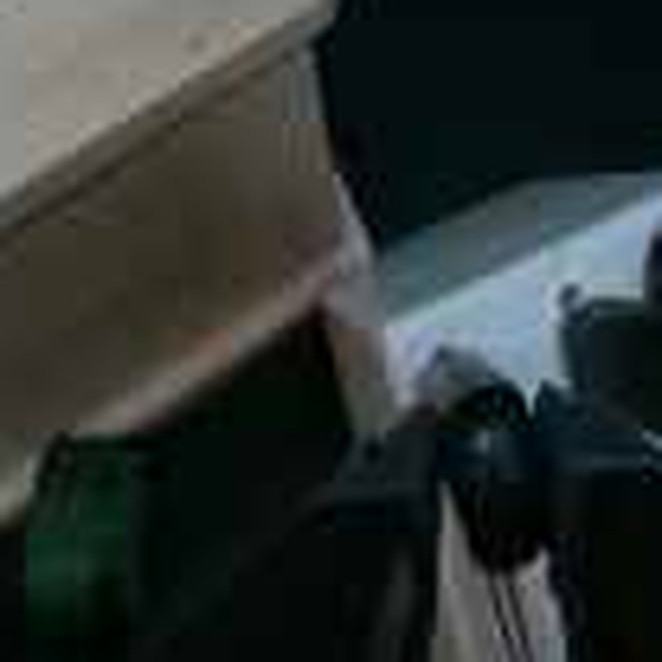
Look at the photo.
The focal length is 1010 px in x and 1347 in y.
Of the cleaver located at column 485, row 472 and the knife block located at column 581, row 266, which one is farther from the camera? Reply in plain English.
Of the knife block located at column 581, row 266 and the cleaver located at column 485, row 472, the one sitting further away is the knife block.

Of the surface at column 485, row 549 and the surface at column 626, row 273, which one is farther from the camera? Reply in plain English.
Of the surface at column 626, row 273 and the surface at column 485, row 549, the one sitting further away is the surface at column 626, row 273.

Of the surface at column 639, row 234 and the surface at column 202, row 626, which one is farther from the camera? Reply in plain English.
Of the surface at column 202, row 626 and the surface at column 639, row 234, the one sitting further away is the surface at column 639, row 234.

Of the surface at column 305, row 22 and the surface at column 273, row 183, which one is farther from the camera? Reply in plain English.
Of the surface at column 273, row 183 and the surface at column 305, row 22, the one sitting further away is the surface at column 273, row 183.

